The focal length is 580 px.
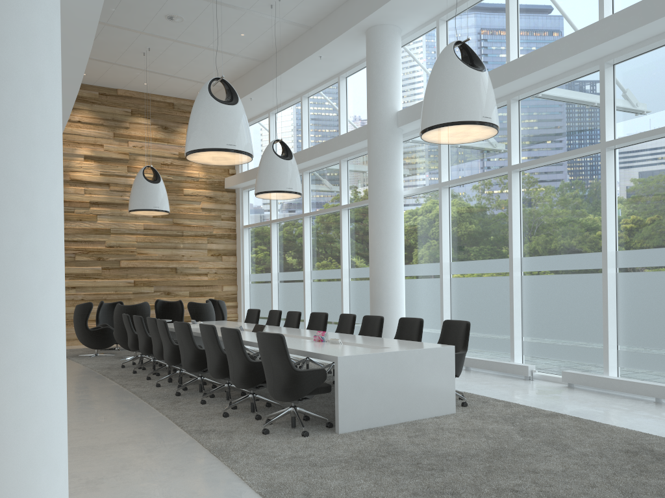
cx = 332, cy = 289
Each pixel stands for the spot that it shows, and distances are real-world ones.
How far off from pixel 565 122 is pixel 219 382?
20.3 feet

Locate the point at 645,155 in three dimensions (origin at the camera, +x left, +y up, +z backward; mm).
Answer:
(-3850, 1635, -7075)

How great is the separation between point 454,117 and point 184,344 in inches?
169

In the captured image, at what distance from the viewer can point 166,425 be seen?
5.88 meters

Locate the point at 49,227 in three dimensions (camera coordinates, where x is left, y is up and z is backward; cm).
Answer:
(140, 30, -286)

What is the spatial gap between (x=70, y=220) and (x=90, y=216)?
488mm

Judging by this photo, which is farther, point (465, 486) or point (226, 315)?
point (226, 315)

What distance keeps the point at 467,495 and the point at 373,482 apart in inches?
25.9

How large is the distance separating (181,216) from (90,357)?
5432 millimetres

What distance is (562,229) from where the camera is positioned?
8.17 meters

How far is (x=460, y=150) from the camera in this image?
9.94 metres

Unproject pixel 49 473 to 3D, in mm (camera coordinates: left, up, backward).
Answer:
(1392, -911, -2835)

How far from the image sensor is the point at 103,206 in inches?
590

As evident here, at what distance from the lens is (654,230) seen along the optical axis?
6.99 metres

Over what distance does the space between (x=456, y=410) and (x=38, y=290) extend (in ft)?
15.4

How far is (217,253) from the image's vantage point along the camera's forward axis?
1653cm

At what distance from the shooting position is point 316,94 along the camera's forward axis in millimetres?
13857

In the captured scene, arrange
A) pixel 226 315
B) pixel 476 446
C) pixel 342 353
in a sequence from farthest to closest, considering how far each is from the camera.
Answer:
1. pixel 226 315
2. pixel 342 353
3. pixel 476 446

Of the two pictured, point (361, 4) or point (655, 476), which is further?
point (361, 4)

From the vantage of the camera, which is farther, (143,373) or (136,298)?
(136,298)

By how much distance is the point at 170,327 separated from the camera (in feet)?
32.1

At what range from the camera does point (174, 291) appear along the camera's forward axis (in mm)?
15911

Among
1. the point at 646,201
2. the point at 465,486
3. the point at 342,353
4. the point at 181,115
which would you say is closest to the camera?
the point at 465,486
